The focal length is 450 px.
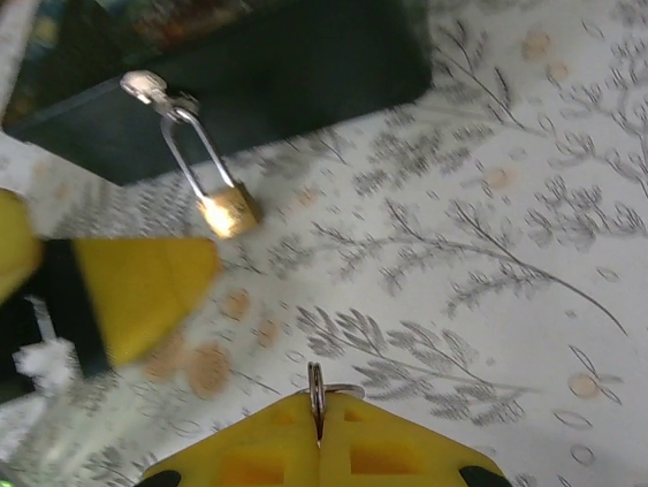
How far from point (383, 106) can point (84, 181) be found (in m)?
0.257

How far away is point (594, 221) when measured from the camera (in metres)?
0.174

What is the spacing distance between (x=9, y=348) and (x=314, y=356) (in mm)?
123

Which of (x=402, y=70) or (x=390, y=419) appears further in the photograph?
(x=402, y=70)

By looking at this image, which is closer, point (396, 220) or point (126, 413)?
point (396, 220)

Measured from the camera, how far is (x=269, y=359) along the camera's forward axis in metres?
0.223

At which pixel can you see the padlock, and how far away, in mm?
(227, 210), 241 mm

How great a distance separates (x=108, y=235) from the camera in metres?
0.318

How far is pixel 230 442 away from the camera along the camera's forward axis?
0.071 meters

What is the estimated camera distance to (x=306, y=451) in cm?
6.8

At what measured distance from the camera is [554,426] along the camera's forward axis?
16.0cm

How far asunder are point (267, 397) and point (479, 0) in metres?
0.227

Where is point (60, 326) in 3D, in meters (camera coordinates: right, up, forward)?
(-0.106, -0.033, 0.177)

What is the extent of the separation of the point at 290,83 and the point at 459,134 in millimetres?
83

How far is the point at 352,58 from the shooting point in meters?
0.198

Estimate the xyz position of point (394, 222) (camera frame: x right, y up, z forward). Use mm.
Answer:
(33, 10, 214)

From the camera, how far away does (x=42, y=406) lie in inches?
11.63

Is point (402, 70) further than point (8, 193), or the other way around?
point (402, 70)
